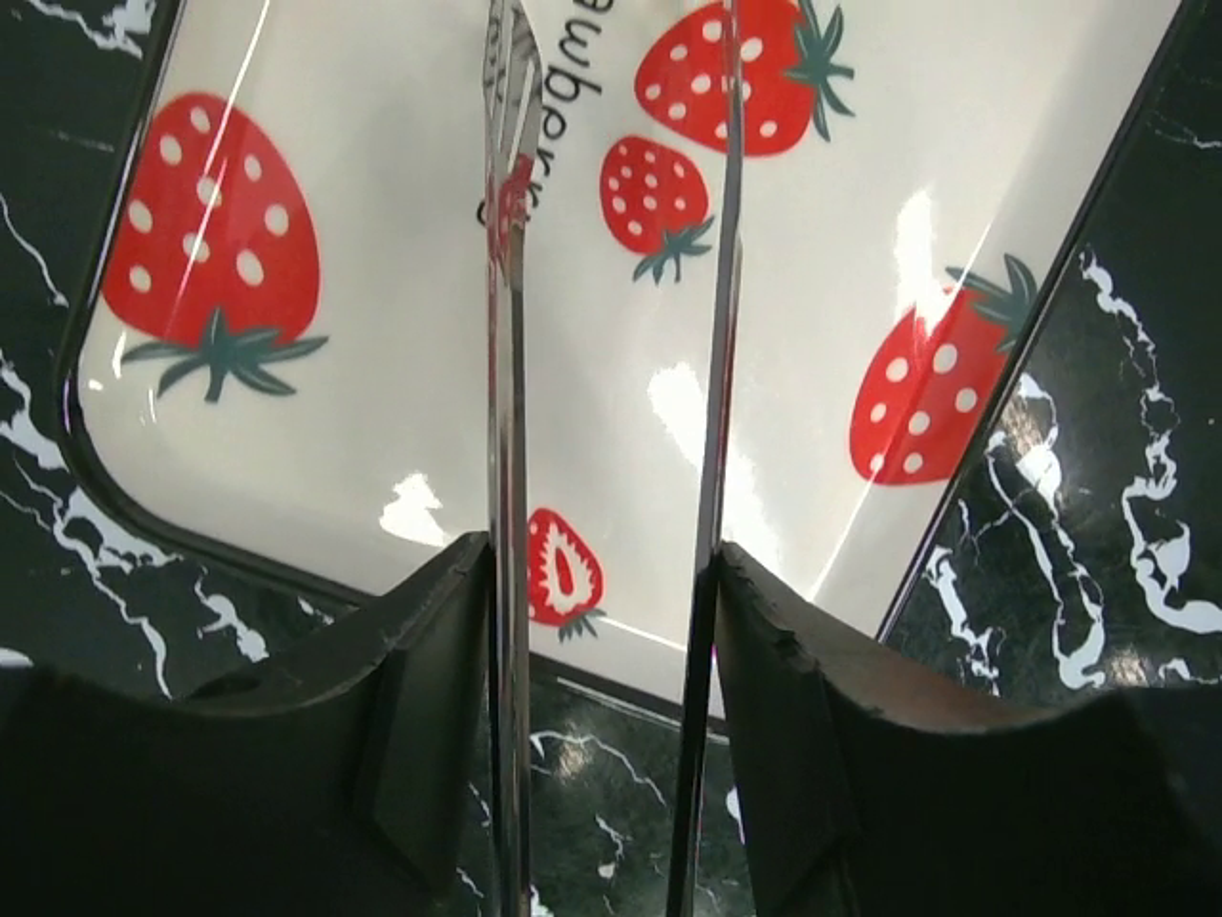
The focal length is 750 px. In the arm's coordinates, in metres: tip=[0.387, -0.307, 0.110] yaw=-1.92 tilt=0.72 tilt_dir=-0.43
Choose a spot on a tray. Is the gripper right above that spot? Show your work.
Tray: at (277, 383)
Going straight down, the gripper lands at: (585, 484)
Error right in the picture ≈ -0.095 m
Error up in the picture ≈ 0.032 m
Picture right, in the arm's axes = (cos(yaw), sin(yaw)) = (cos(-1.92), sin(-1.92)) = (-0.342, -0.940)
Picture up, in the arm's axes = (-sin(yaw), cos(yaw)) = (0.940, -0.342)
Move = error right · picture right + error up · picture up = -0.095 · (-0.342, -0.940) + 0.032 · (0.940, -0.342) = (0.063, 0.078) m
Target = tip + move = (0.387, -0.307) + (0.063, 0.078) = (0.450, -0.229) m
Distance to move = √(0.063² + 0.078²) = 0.100 m
Lined up (within 0.02 m)? 0.100 ≥ 0.02, so no
